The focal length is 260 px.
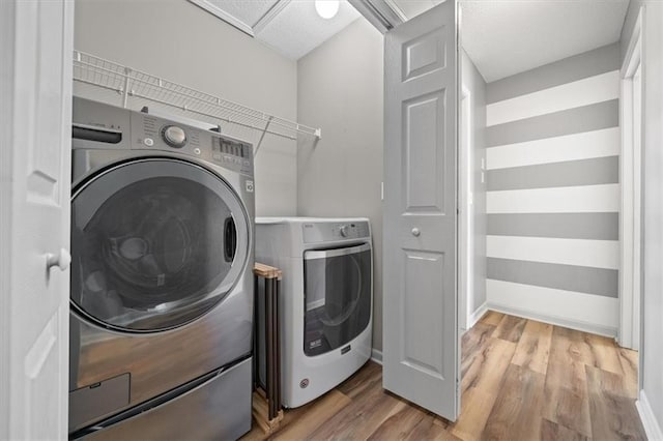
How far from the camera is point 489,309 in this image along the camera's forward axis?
2832 millimetres

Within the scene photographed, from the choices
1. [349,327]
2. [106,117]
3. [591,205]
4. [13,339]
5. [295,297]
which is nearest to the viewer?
[13,339]

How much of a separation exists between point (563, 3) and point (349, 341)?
2653 mm

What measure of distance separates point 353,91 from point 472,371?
2098 mm

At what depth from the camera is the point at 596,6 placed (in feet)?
5.94

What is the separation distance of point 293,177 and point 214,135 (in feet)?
4.14

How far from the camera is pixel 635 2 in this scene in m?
1.57

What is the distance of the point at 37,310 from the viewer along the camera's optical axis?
372 mm

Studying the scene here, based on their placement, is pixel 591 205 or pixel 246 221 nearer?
pixel 246 221

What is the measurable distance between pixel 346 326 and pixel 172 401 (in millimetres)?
897

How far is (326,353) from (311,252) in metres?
0.57

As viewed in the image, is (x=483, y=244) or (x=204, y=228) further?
(x=483, y=244)

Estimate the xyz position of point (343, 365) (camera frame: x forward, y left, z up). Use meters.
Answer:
(1.53, -0.07, -0.84)

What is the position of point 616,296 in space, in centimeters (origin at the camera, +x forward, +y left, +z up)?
(218, -236, -63)

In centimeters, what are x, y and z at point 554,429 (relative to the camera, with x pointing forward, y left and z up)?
(122, -103, -96)

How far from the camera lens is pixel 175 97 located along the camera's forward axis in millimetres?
1680

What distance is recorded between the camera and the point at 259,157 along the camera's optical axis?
82.3 inches

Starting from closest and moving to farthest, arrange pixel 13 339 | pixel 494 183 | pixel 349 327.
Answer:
pixel 13 339
pixel 349 327
pixel 494 183

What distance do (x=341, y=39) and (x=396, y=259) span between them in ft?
5.79

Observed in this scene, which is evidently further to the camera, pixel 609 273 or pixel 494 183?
pixel 494 183

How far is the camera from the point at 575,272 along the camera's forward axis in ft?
7.79

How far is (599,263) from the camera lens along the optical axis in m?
2.26

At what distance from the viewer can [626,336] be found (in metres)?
1.98
